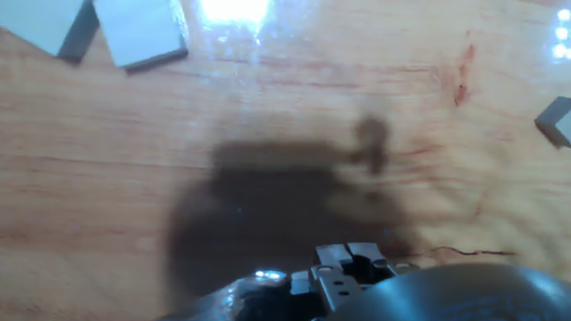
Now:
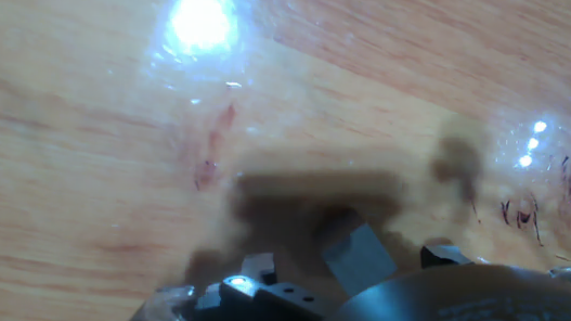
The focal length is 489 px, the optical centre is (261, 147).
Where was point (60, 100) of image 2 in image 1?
[363, 66]
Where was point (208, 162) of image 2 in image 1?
[461, 85]
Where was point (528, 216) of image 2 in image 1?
out of view
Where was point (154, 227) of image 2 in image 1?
[433, 135]
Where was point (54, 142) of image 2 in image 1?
[363, 94]
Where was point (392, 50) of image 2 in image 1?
out of view
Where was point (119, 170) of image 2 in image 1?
[406, 103]
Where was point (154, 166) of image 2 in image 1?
[427, 96]
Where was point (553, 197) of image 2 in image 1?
out of view
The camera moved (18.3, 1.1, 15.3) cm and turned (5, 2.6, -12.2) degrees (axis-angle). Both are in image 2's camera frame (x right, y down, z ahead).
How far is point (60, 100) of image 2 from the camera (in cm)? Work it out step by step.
Same point in image 1: (363, 66)
Lens distortion: small
With the camera's turn undone = (363, 66) rotated by (-5, -2.6, 12.2) degrees = (349, 130)
Disparity in x = 349 − 60 = 289 px
Pixels from centre = 349 − 261 = 88 px
Depth = (focal length × move right − pixels from centre × move ahead) ÷ disparity = (489 × 18.3 − 88 × 15.3) ÷ 289 = (8948.7 − 1346.4) ÷ 289 = 7602.3 ÷ 289 = 26.3 cm
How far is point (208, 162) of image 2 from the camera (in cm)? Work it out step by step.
Same point in image 1: (461, 85)
Lens distortion: small
With the camera's turn undone = (461, 85) rotated by (-5, -2.6, 12.2) degrees = (439, 169)
Disparity in x = 439 − 208 = 231 px
Pixels from centre = 439 − 261 = 178 px
Depth = (focal length × move right − pixels from centre × move ahead) ÷ disparity = (489 × 18.3 − 178 × 15.3) ÷ 231 = (8948.7 − 2723.4) ÷ 231 = 6225.3 ÷ 231 = 26.9 cm
